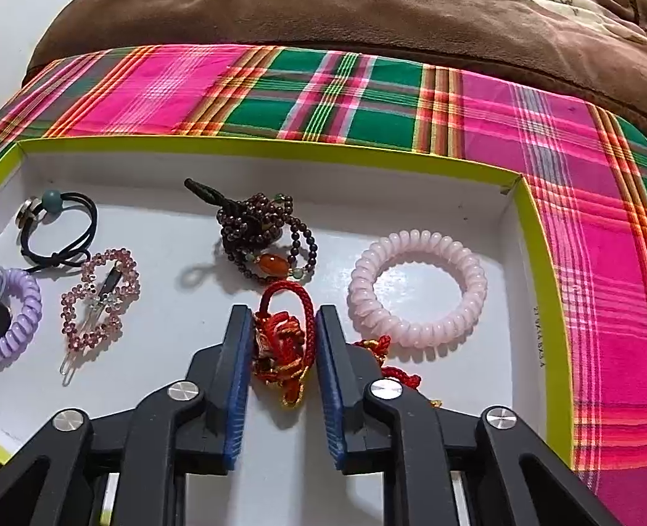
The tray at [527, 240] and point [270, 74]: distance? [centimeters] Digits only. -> 20.6
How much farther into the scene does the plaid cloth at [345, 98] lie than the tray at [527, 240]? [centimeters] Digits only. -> 9.1
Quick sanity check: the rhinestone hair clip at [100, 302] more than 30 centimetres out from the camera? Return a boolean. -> false
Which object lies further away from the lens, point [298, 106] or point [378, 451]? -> point [298, 106]
